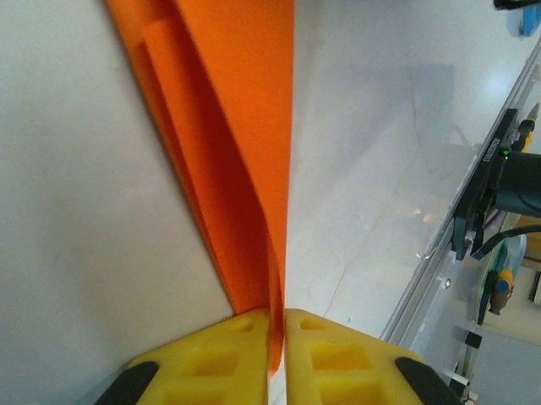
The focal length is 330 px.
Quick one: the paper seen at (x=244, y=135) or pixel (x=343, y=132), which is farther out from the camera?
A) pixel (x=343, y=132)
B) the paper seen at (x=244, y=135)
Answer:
A
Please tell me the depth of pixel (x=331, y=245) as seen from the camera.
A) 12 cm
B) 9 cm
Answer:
A
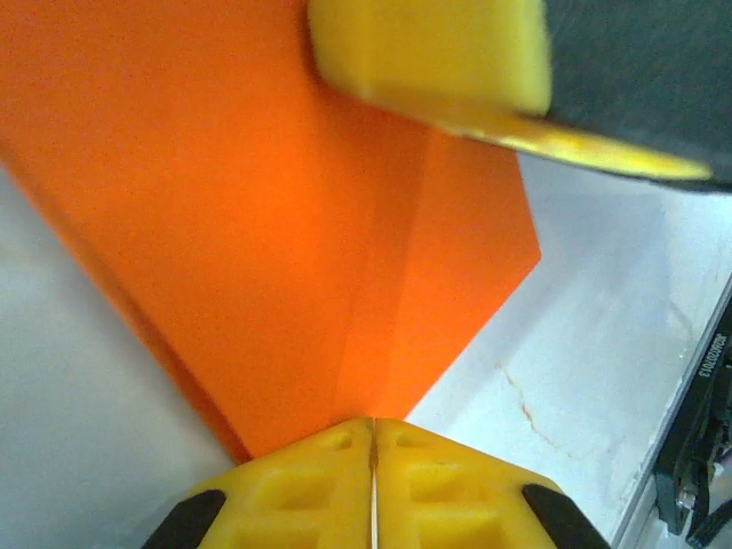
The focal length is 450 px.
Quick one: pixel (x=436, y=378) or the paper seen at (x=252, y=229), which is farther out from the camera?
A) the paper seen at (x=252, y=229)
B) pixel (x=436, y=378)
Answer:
B
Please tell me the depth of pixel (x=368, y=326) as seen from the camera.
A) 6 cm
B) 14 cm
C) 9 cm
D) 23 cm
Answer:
C
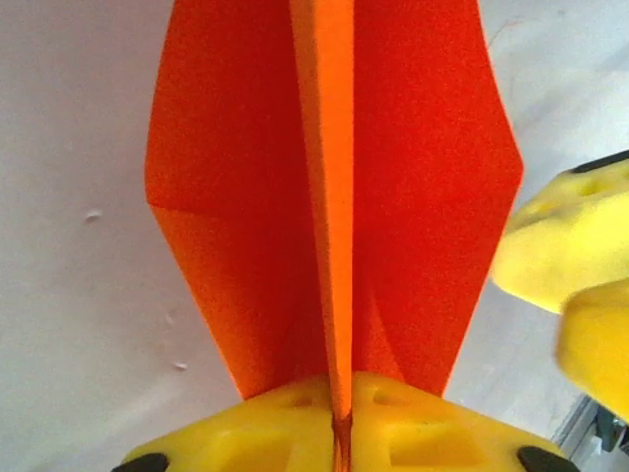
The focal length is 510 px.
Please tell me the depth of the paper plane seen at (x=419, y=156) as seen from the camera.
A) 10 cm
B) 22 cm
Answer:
A
